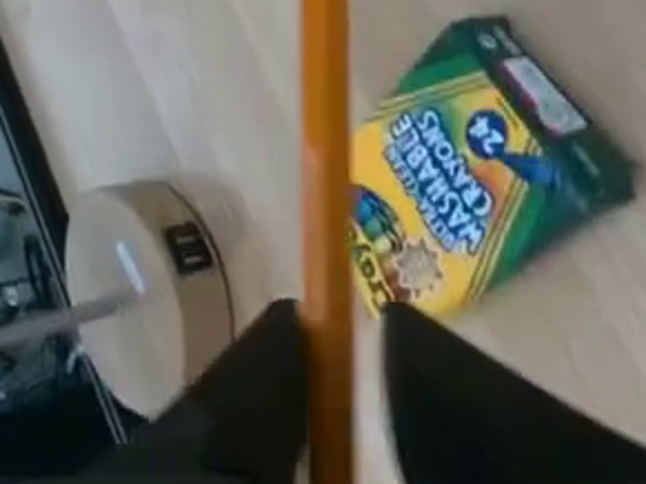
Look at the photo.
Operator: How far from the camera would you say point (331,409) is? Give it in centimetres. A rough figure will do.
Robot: 10 cm
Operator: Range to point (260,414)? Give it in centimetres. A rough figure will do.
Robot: 7 cm
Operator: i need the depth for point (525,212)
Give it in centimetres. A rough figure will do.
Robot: 22 cm
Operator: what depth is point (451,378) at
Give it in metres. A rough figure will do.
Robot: 0.08 m
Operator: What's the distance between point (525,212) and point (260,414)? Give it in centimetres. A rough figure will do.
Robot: 17 cm
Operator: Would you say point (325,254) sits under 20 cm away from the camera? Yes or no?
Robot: yes
